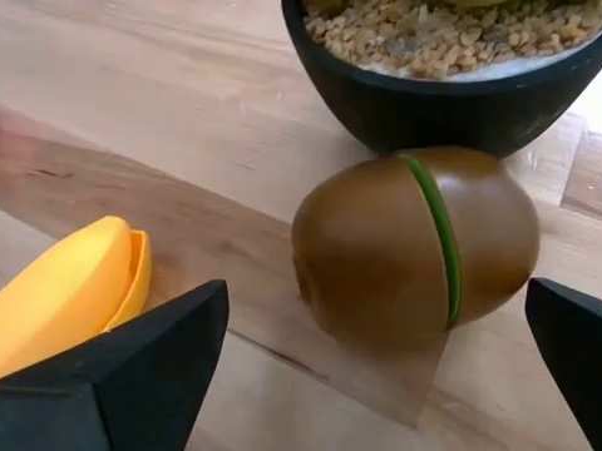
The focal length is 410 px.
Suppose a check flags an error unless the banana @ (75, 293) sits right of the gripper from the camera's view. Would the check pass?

no

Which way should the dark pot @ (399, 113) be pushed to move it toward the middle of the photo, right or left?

left

